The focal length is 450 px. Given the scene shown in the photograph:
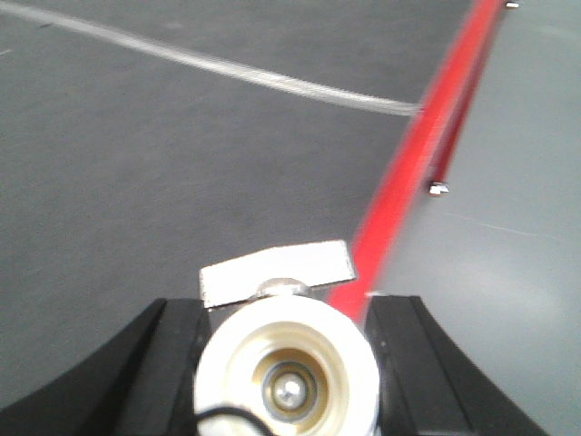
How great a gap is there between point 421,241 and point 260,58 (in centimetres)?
101.4

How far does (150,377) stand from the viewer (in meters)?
0.087

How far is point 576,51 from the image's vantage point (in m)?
1.904

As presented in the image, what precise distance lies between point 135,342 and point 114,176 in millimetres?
507

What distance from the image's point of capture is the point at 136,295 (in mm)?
451

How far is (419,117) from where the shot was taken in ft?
2.123

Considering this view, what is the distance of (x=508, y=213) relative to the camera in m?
1.431

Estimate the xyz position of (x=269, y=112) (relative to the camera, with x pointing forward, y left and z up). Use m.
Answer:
(0.656, 0.016, 0.126)

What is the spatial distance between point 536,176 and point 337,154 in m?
1.198

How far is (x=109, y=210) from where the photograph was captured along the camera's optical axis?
52.6 centimetres

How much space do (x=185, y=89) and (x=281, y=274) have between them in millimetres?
590

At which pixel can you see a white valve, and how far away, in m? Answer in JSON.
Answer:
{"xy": [289, 382], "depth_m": 0.108}

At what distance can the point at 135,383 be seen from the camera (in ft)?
0.280

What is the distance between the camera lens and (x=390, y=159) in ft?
1.917

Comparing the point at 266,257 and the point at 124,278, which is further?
the point at 124,278

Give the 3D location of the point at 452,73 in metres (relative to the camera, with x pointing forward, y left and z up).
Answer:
(0.715, -0.274, 0.198)

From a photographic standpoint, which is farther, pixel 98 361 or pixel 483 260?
pixel 483 260

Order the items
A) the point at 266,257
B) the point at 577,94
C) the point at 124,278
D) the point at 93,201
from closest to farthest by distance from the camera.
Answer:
the point at 266,257
the point at 124,278
the point at 93,201
the point at 577,94
